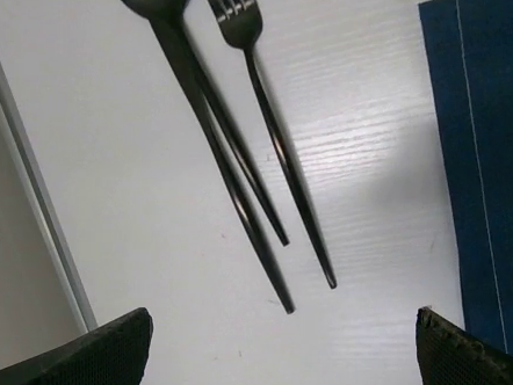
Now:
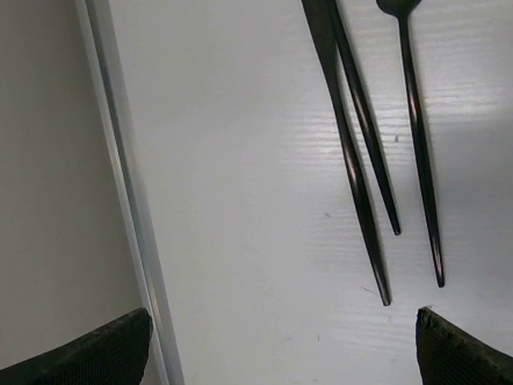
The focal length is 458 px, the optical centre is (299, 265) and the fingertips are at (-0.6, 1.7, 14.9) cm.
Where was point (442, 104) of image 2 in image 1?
[297, 121]
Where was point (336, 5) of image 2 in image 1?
[189, 46]
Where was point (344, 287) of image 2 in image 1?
[251, 301]
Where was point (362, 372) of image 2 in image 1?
[285, 382]
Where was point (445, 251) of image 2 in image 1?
[329, 254]
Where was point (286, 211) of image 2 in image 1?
[186, 239]
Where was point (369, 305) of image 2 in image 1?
[276, 316]
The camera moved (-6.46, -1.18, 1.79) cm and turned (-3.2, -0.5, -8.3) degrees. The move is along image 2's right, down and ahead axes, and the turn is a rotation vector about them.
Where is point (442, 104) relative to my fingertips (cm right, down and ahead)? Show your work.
Match in image 1: (297, 121)
Lens distortion: small
Corrected for the turn = (297, 121) rotated by (3.2, 0.5, 8.3) degrees = (324, 94)
Parallax in x = 324 - 442 = -118 px
Pixels from centre = 324 - 299 = 25 px
Depth = (focal length × move right - pixels from centre × move ahead) / parallax = (458 × (-6.46) - 25 × 1.79) / (-118) = (-2958.68 - 44.75) / (-118) = -3003.43 / (-118) = 25.5 cm
Right of the camera = (x - centre x) × depth / focal length = (442 - 299) × 25.5 / 458 = 8.0 cm
Down from the camera = (y - centre y) × depth / focal length = (104 - 265) × 25.5 / 458 = -9.0 cm
Offset = (right, down, depth) - fingertips = (8.0, -9.0, 25.5) - (-0.6, 1.7, 14.9) = (8.6, -10.7, 10.6) cm
If I closed now, would that point be between the fingertips? no
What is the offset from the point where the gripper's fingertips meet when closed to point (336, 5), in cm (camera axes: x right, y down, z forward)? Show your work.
Match in image 1: (189, 46)
Lens distortion: small
Corrected for the turn = (189, 46) rotated by (3.2, 0.5, 8.3) degrees = (226, 0)
Parallax in x = 226 - 336 = -110 px
Pixels from centre = 226 - 299 = -73 px
Depth = (focal length × move right - pixels from centre × move ahead) / parallax = (458 × (-6.46) - (-73) × 1.79) / (-110) = (-2958.68 - (-130.67)) / (-110) = -2828.01 / (-110) = 25.7 cm
Right of the camera ≈ 2.1 cm
Down from the camera ≈ -14.8 cm
Offset = (right, down, depth) - fingertips = (2.1, -14.8, 25.7) - (-0.6, 1.7, 14.9) = (2.7, -16.5, 10.8) cm
If I closed now, would that point be between the fingertips? no
